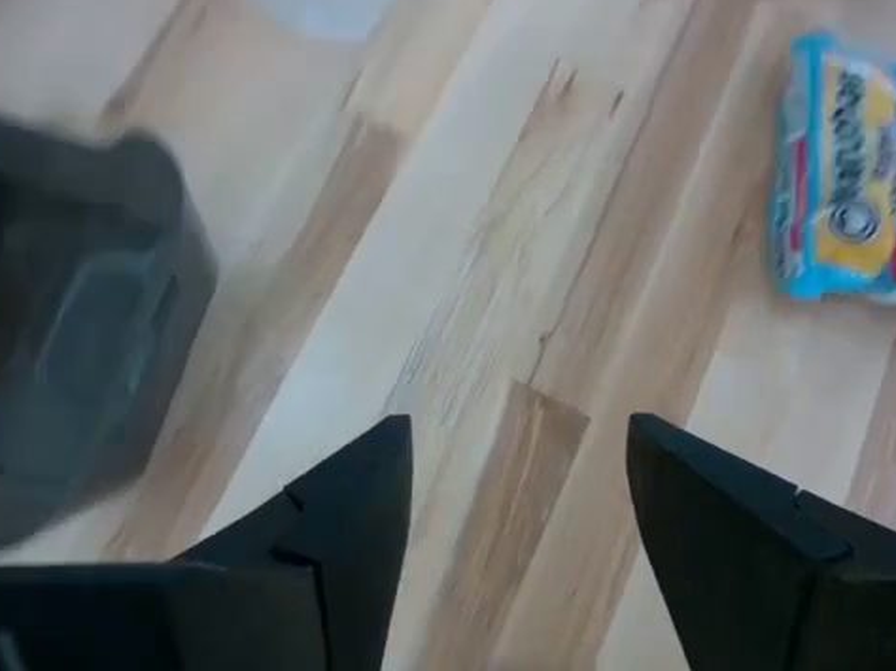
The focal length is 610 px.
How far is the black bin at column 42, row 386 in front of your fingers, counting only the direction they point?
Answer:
135 millimetres
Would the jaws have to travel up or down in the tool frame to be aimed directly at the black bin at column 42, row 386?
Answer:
down
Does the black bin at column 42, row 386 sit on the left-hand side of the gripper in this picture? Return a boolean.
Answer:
true
